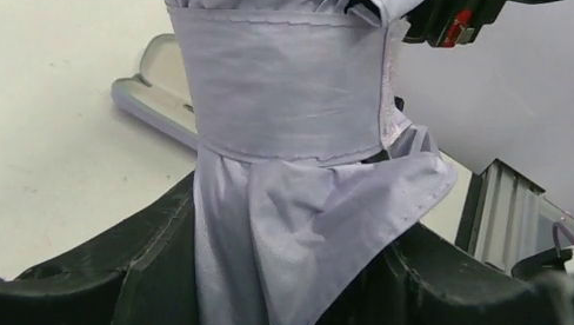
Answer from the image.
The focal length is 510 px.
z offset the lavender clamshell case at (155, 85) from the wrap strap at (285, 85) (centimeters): 55.0
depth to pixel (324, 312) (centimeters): 9.3
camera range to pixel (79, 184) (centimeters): 52.6
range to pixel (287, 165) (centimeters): 8.8
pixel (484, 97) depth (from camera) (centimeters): 74.6
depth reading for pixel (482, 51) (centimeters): 70.6
